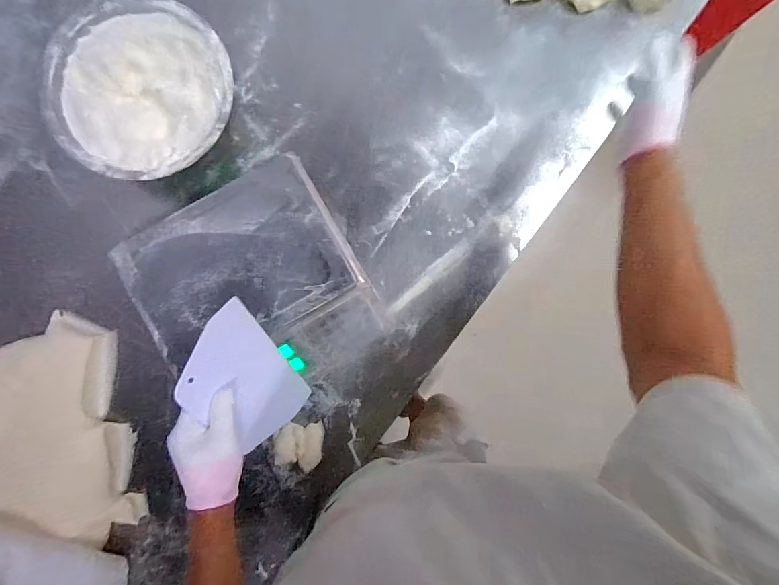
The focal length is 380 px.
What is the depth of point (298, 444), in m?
0.632
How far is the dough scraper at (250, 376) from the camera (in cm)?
47.4
